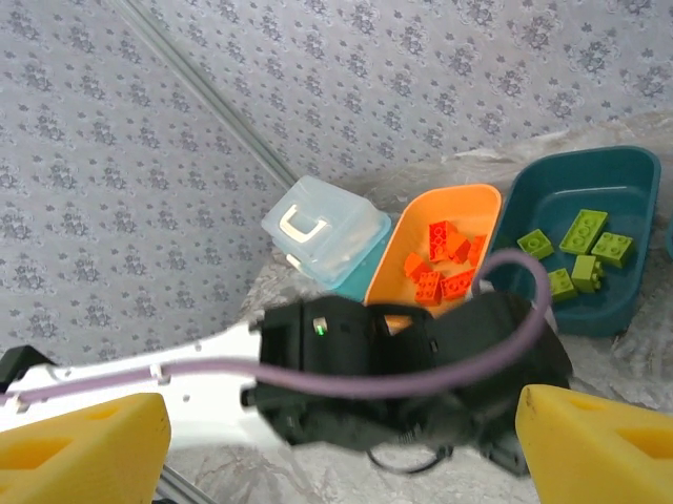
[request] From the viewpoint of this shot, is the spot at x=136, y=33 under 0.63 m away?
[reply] no
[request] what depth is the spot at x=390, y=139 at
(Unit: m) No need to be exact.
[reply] 0.85 m
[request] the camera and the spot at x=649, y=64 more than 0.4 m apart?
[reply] yes
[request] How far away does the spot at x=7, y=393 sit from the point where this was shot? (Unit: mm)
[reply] 261 mm
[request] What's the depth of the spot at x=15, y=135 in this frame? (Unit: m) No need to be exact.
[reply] 0.68 m
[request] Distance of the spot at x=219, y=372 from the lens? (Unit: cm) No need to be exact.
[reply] 23 cm
